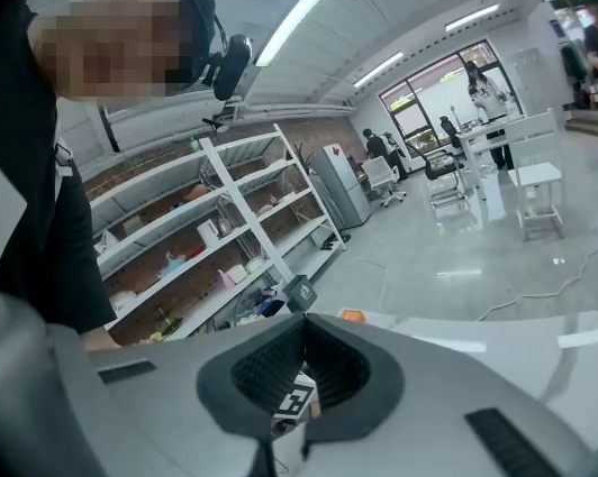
Who is nearer to the camera, point 174,250 or point 236,287? -> point 236,287
How far from the camera would you say point 401,323 is? I need it in centimetres. -> approximately 52 centimetres
Which is nearer in depth, point 179,177 or point 297,207? -> point 179,177
What's the depth of point 282,89 in this frame? I need it in centimetres. -> approximately 243 centimetres
Report the depth value at point 226,314. I need it in centimetres. -> approximately 183 centimetres
